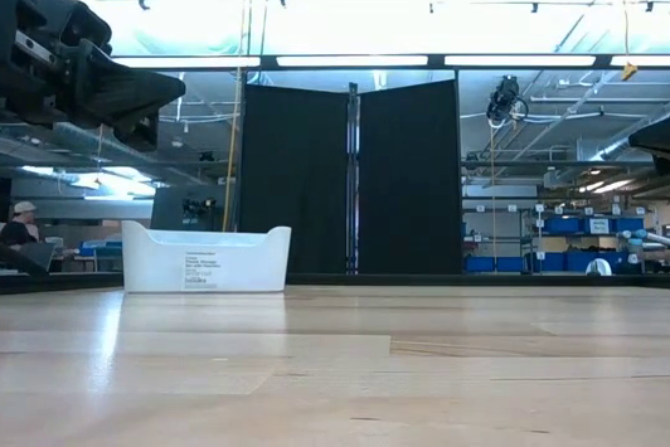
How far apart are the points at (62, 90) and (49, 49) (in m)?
0.040
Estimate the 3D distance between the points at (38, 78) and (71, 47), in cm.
4.0
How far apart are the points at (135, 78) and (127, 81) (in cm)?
0.7
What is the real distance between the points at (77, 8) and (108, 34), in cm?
3.9
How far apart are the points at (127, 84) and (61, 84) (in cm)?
4.9
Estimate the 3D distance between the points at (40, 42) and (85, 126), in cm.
7.5
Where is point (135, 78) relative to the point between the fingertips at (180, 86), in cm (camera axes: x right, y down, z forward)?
-3.2, -0.2, -1.5
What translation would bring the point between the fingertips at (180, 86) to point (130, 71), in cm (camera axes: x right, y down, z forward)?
-3.6, -0.8, -1.5
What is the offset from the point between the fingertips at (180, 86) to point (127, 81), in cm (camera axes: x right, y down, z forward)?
-3.8, 0.1, -1.6
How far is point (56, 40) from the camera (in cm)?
35.2
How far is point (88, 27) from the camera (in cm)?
38.5
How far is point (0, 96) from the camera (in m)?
0.349
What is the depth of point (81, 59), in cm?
33.9
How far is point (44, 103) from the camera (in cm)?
34.8
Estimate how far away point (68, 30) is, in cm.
36.7
